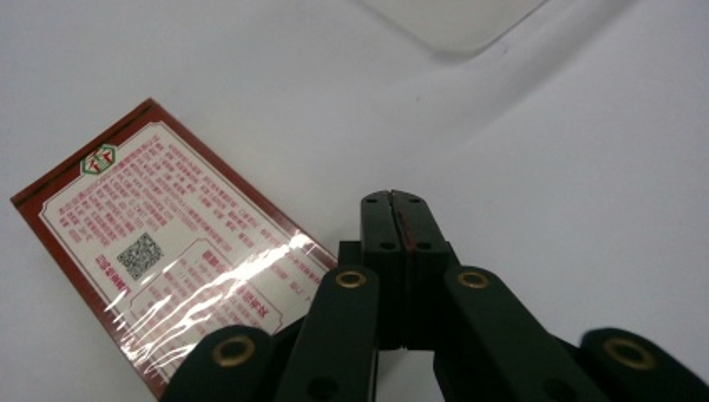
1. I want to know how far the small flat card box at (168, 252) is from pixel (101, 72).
roughly 13.1 cm
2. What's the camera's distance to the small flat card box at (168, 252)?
Maybe 11.3 cm.
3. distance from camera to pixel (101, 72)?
Close to 18.5 cm.
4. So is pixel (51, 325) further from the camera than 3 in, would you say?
yes
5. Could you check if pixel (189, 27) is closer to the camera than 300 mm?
yes
